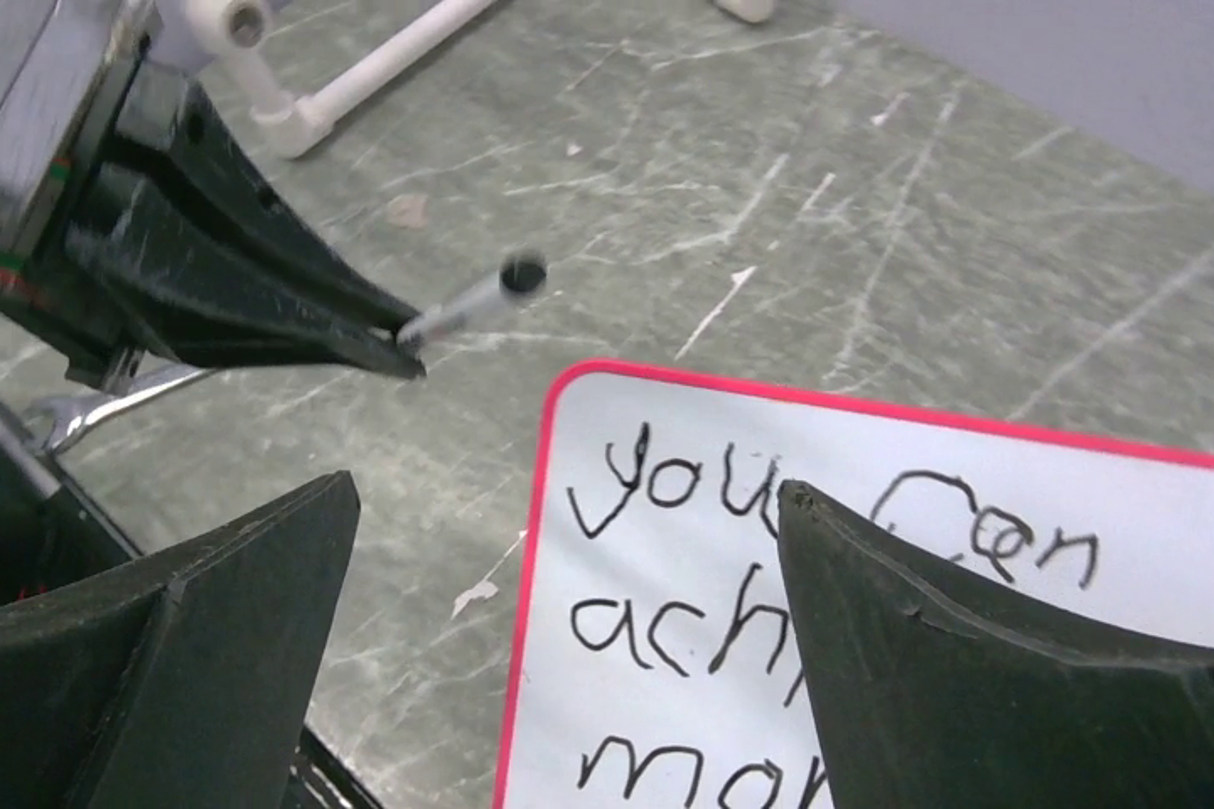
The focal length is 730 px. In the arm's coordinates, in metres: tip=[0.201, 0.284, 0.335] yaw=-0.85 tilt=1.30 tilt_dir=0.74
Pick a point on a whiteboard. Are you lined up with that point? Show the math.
Whiteboard: pixel (671, 557)
Spot straight below the gripper: (609, 629)
Offset right in the picture: about 0.030 m
Offset up in the picture: about 0.030 m
Picture right, in the arm's axes = (cos(yaw), sin(yaw)) = (cos(-0.85), sin(-0.85)) = (0.660, -0.751)
Picture up, in the arm's axes = (-sin(yaw), cos(yaw)) = (0.751, 0.660)
Move = offset right * picture right + offset up * picture up = 0.030 * (0.660, -0.751) + 0.030 * (0.751, 0.660) = (0.042, -0.003) m
Target = tip + move = (0.201, 0.284) + (0.042, -0.003) = (0.243, 0.281) m
Distance to move = sqrt(0.042^2 + (-0.003)^2) = 0.042 m
Lined up (within 0.02 m)? 0.042 >= 0.02, so no
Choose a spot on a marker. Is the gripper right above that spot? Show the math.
Marker: pixel (486, 299)
Spot straight below the gripper: (609, 629)
Offset right in the picture: about -0.022 m
Offset up in the picture: about 0.057 m
Picture right, in the arm's axes = (cos(yaw), sin(yaw)) = (cos(-0.85), sin(-0.85)) = (0.660, -0.751)
Picture up, in the arm's axes = (-sin(yaw), cos(yaw)) = (0.751, 0.660)
Move = offset right * picture right + offset up * picture up = -0.022 * (0.660, -0.751) + 0.057 * (0.751, 0.660) = (0.028, 0.054) m
Target = tip + move = (0.201, 0.284) + (0.028, 0.054) = (0.229, 0.338) m
Distance to move = sqrt(0.028^2 + 0.054^2) = 0.061 m
Lined up (within 0.02 m)? 0.061 >= 0.02, so no
